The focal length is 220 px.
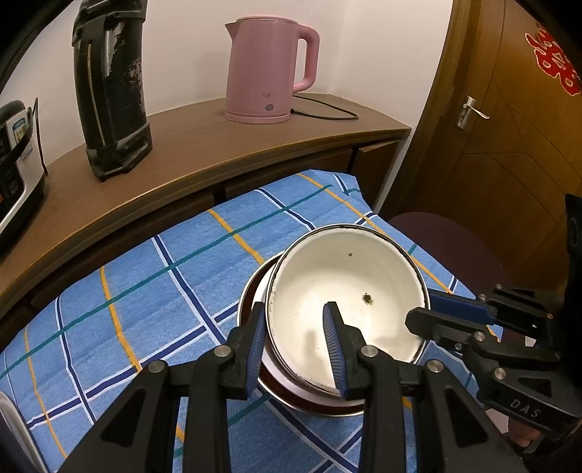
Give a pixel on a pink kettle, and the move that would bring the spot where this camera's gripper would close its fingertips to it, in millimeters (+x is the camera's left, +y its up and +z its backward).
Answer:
[269, 69], offset (43, 365, -177)

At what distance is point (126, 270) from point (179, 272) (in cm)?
6.9

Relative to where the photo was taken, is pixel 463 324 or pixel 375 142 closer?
pixel 463 324

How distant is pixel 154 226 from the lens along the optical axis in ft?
0.800

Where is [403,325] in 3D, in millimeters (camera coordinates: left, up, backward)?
(-77, -52, -138)

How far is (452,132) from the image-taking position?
64.1cm

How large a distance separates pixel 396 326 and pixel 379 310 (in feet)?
0.068

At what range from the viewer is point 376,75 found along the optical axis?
23.43 inches

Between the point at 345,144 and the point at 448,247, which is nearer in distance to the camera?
the point at 345,144

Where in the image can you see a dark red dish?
(251,291)

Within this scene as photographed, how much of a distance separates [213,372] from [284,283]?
8.1 cm

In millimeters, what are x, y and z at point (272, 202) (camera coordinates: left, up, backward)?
(29, 67, -299)

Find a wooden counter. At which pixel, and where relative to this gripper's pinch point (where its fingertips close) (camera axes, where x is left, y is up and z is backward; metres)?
[182,153], offset (0.163, 0.178, -0.146)

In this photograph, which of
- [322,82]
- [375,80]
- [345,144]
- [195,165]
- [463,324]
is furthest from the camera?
[322,82]

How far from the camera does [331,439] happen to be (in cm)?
12.9

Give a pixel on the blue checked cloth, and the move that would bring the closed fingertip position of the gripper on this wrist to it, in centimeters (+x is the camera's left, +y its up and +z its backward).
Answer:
(146,291), offset (14.4, -0.5, -5.2)

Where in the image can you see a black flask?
(109, 91)

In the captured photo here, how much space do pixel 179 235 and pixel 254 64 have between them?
1.078ft

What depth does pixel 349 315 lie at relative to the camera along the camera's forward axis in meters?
0.165

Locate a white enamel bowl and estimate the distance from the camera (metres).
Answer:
(346, 284), 0.172 metres

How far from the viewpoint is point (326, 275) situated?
16.9 centimetres

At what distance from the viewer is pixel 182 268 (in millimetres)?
207

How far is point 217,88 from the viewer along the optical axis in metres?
0.498
